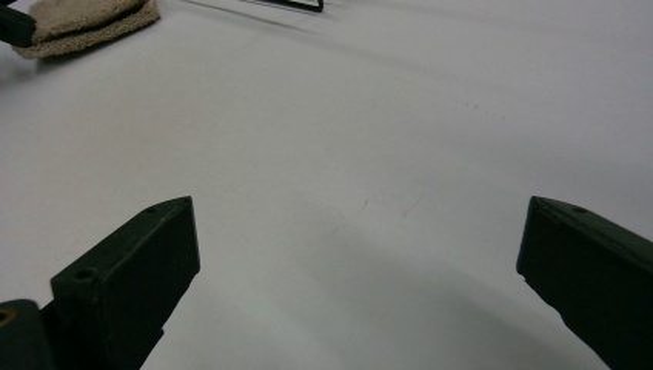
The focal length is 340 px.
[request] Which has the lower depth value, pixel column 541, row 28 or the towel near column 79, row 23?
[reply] Pixel column 541, row 28 is closer.
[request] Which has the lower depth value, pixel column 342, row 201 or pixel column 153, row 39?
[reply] Pixel column 342, row 201 is closer.
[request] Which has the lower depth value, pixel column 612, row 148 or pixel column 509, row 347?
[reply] Pixel column 509, row 347 is closer.
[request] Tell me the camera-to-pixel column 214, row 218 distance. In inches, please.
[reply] Estimated at 6.7 in.
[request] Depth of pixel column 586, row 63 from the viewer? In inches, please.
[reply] Maybe 7.0 in.
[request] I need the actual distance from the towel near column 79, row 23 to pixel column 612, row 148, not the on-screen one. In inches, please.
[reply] I'd say 16.5 in.
